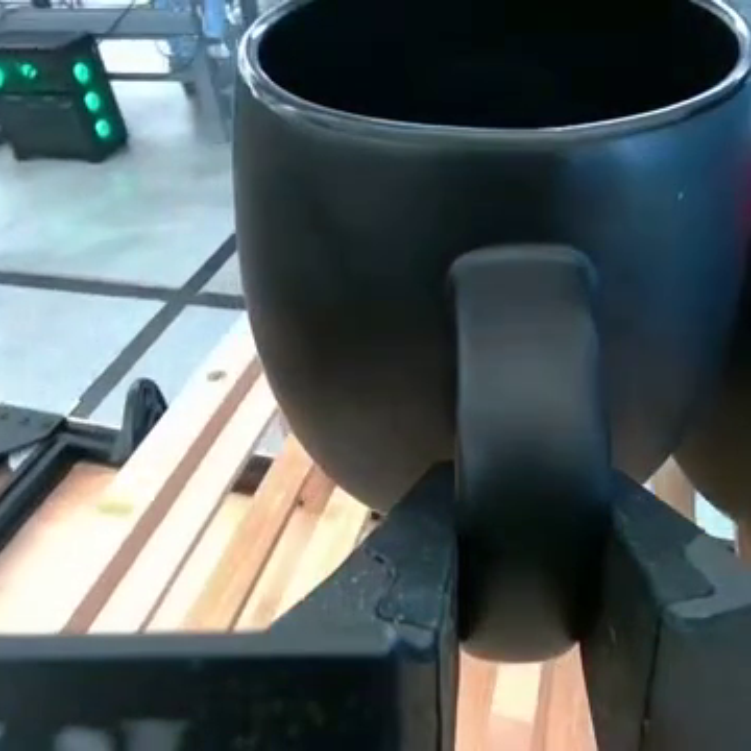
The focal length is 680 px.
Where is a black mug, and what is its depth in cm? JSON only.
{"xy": [495, 149], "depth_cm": 9.4}
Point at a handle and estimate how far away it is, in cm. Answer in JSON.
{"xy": [533, 426], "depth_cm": 8.0}
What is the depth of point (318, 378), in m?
0.122
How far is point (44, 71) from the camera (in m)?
2.895
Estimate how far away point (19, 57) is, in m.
2.877
